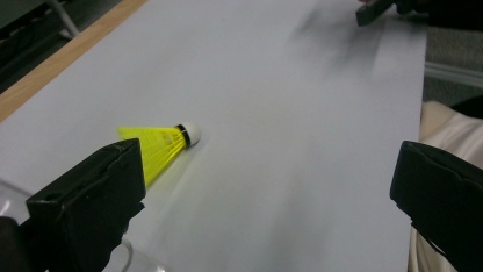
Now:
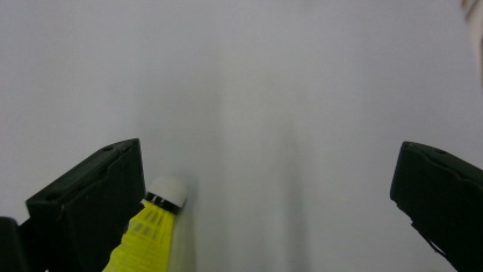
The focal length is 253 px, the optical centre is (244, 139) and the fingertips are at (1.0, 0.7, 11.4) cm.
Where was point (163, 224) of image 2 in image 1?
[178, 145]
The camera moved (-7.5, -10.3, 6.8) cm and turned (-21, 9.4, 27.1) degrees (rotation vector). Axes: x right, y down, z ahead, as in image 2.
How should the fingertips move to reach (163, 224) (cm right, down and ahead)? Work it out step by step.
Same point in image 1: (178, 145)
Lens distortion: small
Corrected for the turn = (178, 145) rotated by (21, -9.4, -27.1) degrees = (117, 94)
Shift in y = 94 - 224 = -130 px
Pixels from centre = 94 - 139 = -45 px
Depth = (focal length * move down - pixels from centre * move ahead) / shift = (253 * (-10.3) - (-45) * 6.8) / (-130) = (-2605.9 - (-306)) / (-130) = -2299.9 / (-130) = 17.7 cm
Right of the camera = (x - centre x) * depth / focal length = (163 - 244) * 17.7 / 253 = -5.7 cm
Down from the camera = (y - centre y) * depth / focal length = (224 - 139) * 17.7 / 253 = 5.9 cm
Offset = (right, down, depth) - fingertips = (-5.7, 5.9, 17.7) - (1.0, 0.7, 11.4) = (-6.7, 5.2, 6.3) cm
Between the fingers? no
